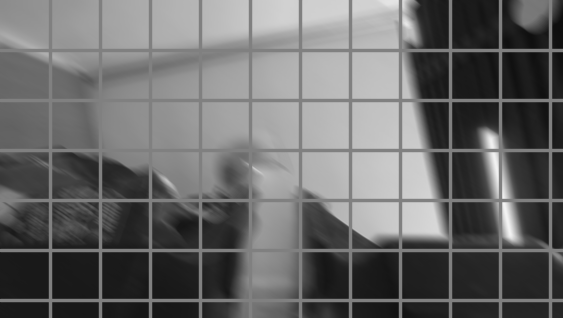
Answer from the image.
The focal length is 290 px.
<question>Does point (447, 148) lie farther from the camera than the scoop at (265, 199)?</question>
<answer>Yep.</answer>
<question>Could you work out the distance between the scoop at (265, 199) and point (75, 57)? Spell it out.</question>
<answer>Eighty centimetres.</answer>
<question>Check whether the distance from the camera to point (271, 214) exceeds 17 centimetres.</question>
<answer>Nope.</answer>
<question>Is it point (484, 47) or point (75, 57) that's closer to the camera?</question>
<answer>Point (75, 57).</answer>
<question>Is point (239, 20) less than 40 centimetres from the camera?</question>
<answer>Nope.</answer>
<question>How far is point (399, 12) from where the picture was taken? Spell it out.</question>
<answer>Eighty-seven centimetres.</answer>
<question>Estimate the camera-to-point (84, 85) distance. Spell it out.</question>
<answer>Seventy-seven centimetres.</answer>
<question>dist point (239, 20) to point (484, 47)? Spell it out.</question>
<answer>Two hundred eight centimetres.</answer>
